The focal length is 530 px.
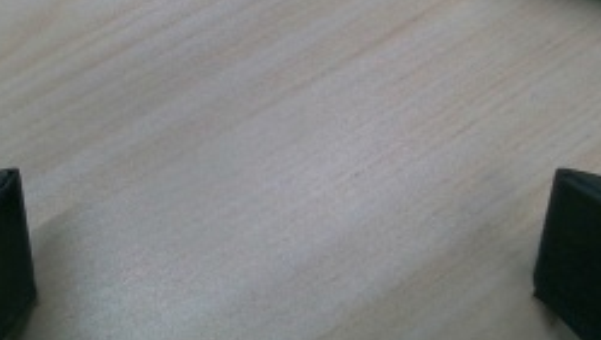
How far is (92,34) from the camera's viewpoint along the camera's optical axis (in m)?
0.119

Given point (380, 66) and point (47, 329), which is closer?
point (47, 329)

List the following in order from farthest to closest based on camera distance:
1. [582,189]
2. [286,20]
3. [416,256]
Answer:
[286,20] > [416,256] > [582,189]

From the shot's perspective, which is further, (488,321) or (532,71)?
(532,71)

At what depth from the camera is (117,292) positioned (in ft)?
0.314

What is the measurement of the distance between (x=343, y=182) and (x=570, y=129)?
5.3 cm

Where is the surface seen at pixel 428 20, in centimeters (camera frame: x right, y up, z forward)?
(3.1, 3.7, 13.2)

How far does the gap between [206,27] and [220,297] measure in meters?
0.064

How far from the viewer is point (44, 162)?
10.4cm

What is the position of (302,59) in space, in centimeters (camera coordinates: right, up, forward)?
(0.0, 2.6, 12.3)

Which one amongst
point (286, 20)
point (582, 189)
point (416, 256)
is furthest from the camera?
point (286, 20)

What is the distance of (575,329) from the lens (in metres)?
0.087

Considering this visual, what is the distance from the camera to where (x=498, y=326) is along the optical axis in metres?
0.103

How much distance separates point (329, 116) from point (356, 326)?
0.044m

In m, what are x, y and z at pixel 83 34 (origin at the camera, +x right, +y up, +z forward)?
(-0.052, 0.032, 0.119)

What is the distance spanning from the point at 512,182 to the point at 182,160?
0.069m

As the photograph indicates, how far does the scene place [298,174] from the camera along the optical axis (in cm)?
11.1

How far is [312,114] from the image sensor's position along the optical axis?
0.383ft

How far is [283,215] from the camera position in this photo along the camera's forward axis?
106mm

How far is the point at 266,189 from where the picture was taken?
0.108 m

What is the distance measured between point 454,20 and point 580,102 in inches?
1.32
